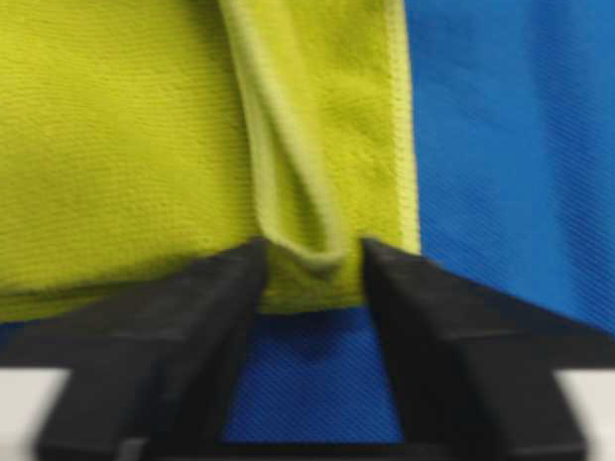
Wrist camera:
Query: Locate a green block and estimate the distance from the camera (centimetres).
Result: The camera can't see the green block from here.
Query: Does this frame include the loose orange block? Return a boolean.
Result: false
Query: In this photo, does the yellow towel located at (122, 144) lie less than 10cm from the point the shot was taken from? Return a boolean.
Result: false
